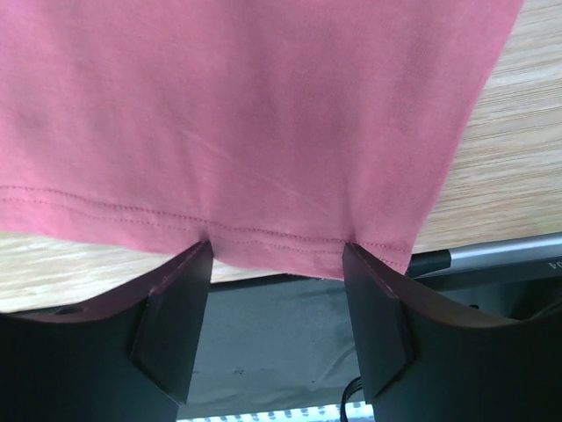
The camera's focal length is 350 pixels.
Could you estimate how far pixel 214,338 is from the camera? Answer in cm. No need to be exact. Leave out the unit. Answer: 18
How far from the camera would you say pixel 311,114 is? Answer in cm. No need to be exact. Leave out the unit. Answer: 12
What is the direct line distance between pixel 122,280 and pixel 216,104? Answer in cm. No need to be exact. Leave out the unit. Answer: 10
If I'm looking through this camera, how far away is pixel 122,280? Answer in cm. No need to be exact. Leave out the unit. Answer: 16
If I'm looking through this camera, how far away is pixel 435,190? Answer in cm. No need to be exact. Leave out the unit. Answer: 14
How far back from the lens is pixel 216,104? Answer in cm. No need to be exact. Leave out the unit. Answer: 12
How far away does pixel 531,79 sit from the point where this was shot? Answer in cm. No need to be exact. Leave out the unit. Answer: 11
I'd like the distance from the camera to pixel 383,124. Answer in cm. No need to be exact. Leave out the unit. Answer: 12
